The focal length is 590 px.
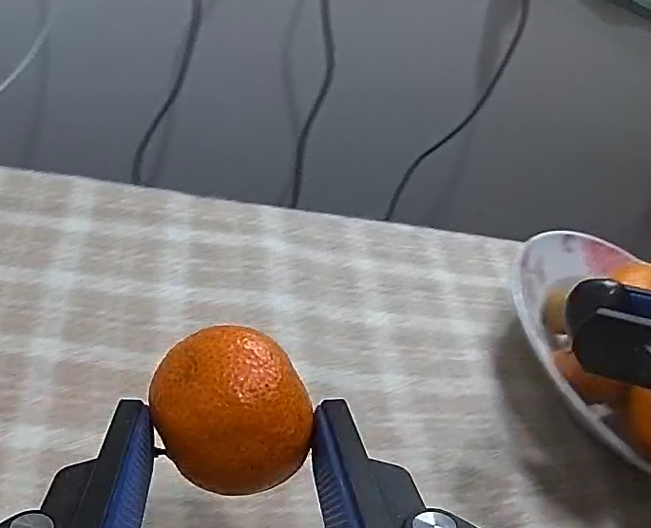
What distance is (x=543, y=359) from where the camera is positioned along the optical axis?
0.789 feet

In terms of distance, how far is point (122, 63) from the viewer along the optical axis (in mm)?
421

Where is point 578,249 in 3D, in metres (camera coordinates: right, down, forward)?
(0.157, -0.009, 0.337)

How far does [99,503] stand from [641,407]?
0.22m

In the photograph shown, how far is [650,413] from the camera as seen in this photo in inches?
8.25

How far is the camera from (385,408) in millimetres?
235

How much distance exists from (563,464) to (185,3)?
1.283 ft

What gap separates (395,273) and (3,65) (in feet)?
1.12

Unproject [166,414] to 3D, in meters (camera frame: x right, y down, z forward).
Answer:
(-0.030, 0.029, 0.107)

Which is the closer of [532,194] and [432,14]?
[432,14]

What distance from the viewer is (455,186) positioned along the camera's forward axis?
57.1 centimetres

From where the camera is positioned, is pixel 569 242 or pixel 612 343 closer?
pixel 612 343

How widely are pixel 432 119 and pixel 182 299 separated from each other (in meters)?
0.35

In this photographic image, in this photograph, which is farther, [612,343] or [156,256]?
[156,256]

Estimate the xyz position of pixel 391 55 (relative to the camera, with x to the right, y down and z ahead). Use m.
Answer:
(0.058, -0.173, 0.465)

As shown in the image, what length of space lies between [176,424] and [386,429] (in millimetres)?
137

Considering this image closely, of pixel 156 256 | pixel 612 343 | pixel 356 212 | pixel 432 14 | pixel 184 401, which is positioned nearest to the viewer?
pixel 184 401

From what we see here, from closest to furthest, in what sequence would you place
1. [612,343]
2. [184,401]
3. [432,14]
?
[184,401] → [612,343] → [432,14]

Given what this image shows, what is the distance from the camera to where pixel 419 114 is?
1.667ft

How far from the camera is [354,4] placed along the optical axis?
0.43 meters

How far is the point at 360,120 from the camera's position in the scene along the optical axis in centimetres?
50.2

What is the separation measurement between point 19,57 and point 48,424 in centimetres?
34.0

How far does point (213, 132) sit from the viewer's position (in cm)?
48.0
